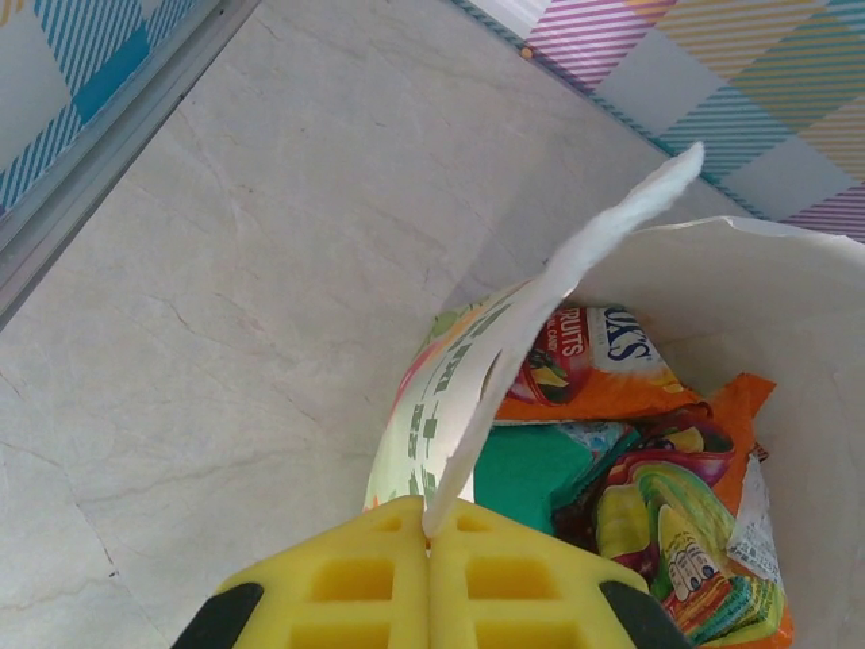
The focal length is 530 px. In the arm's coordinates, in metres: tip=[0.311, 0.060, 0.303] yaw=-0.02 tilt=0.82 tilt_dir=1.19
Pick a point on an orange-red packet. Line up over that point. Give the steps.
Orange-red packet: at (602, 363)
Spot straight below the gripper: (274, 501)
Offset right in the picture ≈ 0.135 m
Offset up in the picture ≈ 0.066 m
Picture right, in the arm's axes = (cos(yaw), sin(yaw)) = (cos(-0.02), sin(-0.02)) = (1.000, -0.020)
Picture up, in the arm's axes = (-sin(yaw), cos(yaw)) = (0.020, 1.000)
Move = offset right × picture right + offset up × picture up = 0.135 × (1.000, -0.020) + 0.066 × (0.020, 1.000) = (0.136, 0.063) m
Target = tip + move = (0.311, 0.060) + (0.136, 0.063) = (0.447, 0.123) m
Length of the move = √(0.136² + 0.063²) = 0.150 m
Lined up before moving (within 0.02 m)? 0.150 ≥ 0.02, so no
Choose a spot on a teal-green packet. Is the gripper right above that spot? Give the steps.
Teal-green packet: at (538, 467)
Spot straight below the gripper: (274, 501)
Offset right in the picture ≈ 0.103 m
Offset up in the picture ≈ 0.016 m
Picture right, in the arm's axes = (cos(yaw), sin(yaw)) = (cos(-0.02), sin(-0.02)) = (1.000, -0.020)
Picture up, in the arm's axes = (-sin(yaw), cos(yaw)) = (0.020, 1.000)
Move = offset right × picture right + offset up × picture up = 0.103 × (1.000, -0.020) + 0.016 × (0.020, 1.000) = (0.103, 0.014) m
Target = tip + move = (0.311, 0.060) + (0.103, 0.014) = (0.414, 0.074) m
Length of the move = √(0.103² + 0.014²) = 0.104 m
Lined up (within 0.02 m)? 0.104 ≥ 0.02, so no
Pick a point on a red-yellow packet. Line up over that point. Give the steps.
Red-yellow packet: at (676, 534)
Spot straight below the gripper: (274, 501)
Offset right in the picture ≈ 0.127 m
Offset up in the picture ≈ -0.010 m
Picture right, in the arm's axes = (cos(yaw), sin(yaw)) = (cos(-0.02), sin(-0.02)) = (1.000, -0.020)
Picture up, in the arm's axes = (-sin(yaw), cos(yaw)) = (0.020, 1.000)
Move = offset right × picture right + offset up × picture up = 0.127 × (1.000, -0.020) + (-0.010) × (0.020, 1.000) = (0.127, -0.013) m
Target = tip + move = (0.311, 0.060) + (0.127, -0.013) = (0.438, 0.047) m
Length of the move = √(0.127² + (-0.013)²) = 0.128 m
Lined up before moving (within 0.02 m)? 0.128 ≥ 0.02, so no
